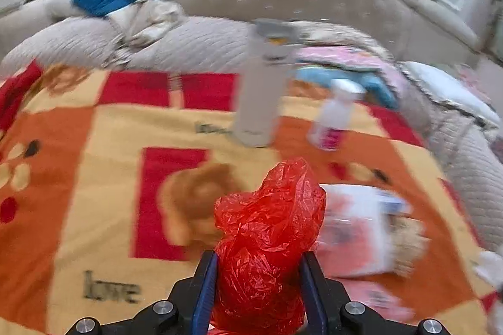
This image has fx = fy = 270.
the small pink-labelled bottle is the destination; in depth from the camera, the crumpled red plastic bag at pixel (268, 228) goes farther
Toward the crumpled red plastic bag at pixel (268, 228), the small pink-labelled bottle must move in the image in this vertical direction: down.
the depth move for the tall white tumbler to reach the crumpled red plastic bag at pixel (268, 228), relative to the camera, is closer
the on-screen vertical direction for getting the tall white tumbler to the crumpled red plastic bag at pixel (268, 228) is down
With the camera unmoved, the horizontal direction the small pink-labelled bottle must move in to be centred is left.
